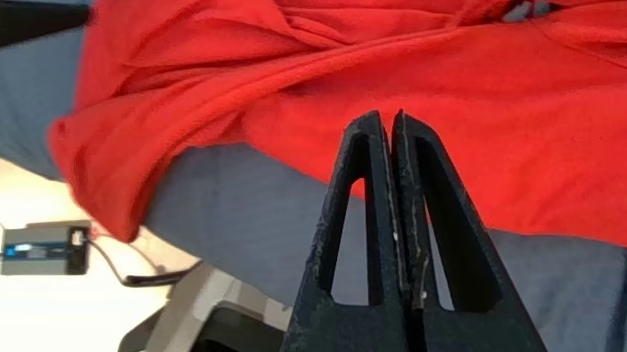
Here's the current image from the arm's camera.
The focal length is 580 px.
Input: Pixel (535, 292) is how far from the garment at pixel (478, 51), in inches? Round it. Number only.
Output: 5
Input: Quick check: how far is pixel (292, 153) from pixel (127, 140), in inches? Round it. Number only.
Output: 5
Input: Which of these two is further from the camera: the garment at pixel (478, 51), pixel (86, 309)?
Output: pixel (86, 309)
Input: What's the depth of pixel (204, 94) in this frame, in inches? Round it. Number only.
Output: 13
